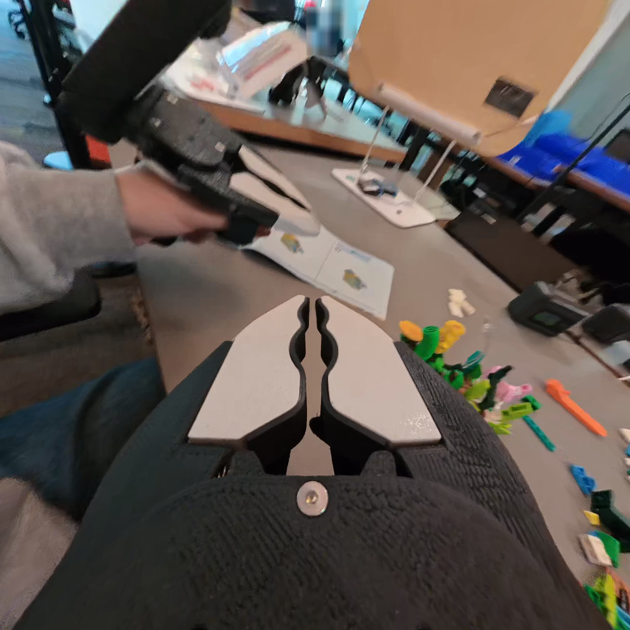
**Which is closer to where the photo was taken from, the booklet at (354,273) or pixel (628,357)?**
I'd say the booklet at (354,273).

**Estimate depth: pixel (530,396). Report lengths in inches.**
Somewhere near 12.0 inches.

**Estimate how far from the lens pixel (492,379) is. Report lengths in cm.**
I'd say 23.8 centimeters.

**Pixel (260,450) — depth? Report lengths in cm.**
I'd estimate 6.7 centimeters.

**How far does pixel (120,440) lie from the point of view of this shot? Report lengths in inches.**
Roughly 10.0 inches from the viewpoint.

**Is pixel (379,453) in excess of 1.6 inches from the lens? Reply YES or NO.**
YES

